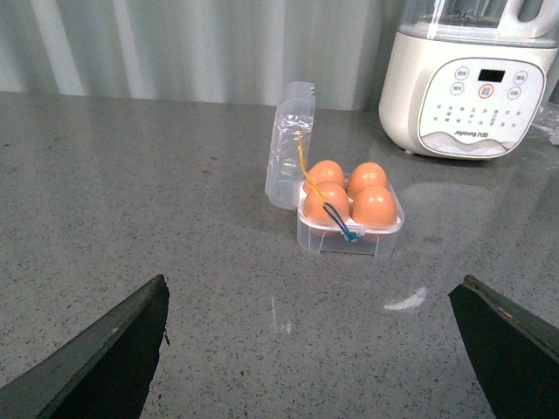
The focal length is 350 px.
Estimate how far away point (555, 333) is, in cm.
7.4
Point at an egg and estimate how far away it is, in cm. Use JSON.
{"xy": [368, 174], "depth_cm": 35.1}
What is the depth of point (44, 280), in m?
0.28
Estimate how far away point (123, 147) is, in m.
0.52
